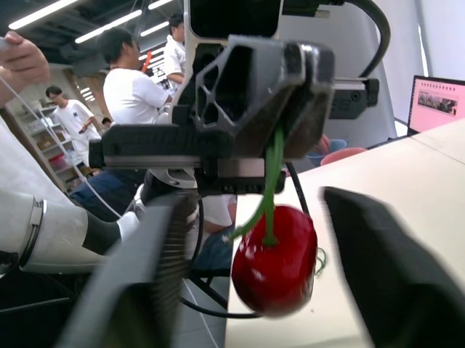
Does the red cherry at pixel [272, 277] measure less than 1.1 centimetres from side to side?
no
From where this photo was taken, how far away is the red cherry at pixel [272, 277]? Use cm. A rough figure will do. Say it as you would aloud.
eight centimetres
